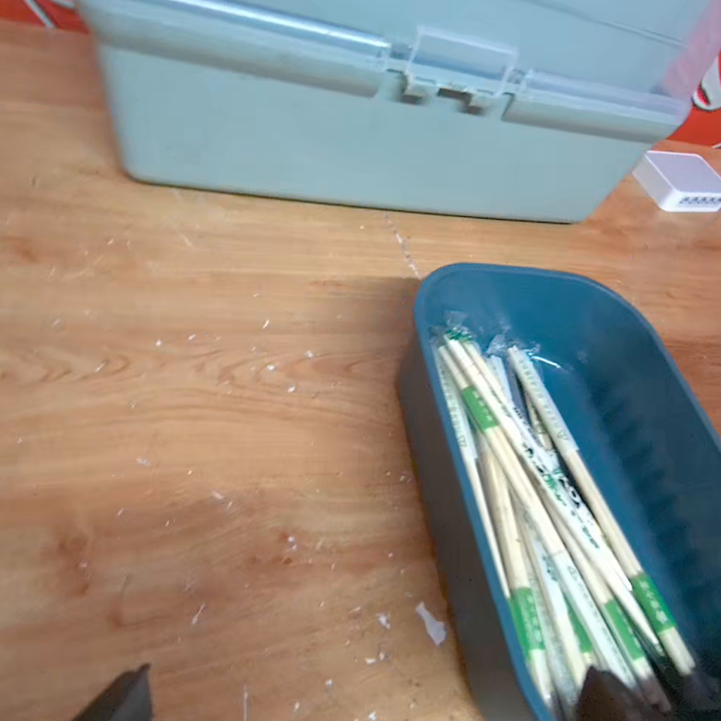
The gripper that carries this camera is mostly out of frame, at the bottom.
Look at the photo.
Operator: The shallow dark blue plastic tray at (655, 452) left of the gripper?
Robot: no
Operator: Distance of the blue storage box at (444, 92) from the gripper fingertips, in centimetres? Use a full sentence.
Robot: The gap from the gripper tips to the blue storage box at (444, 92) is around 32.4 centimetres.
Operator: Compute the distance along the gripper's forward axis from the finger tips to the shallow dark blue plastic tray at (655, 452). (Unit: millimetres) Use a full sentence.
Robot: Counting only the direction the gripper points, the shallow dark blue plastic tray at (655, 452) is ahead of the jaw tips by 199 millimetres.
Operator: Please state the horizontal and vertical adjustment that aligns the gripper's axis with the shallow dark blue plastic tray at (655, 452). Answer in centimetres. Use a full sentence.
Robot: The in-plane displacement from the gripper axis to the shallow dark blue plastic tray at (655, 452) amounts to 17.9 centimetres right and 7.1 centimetres down.
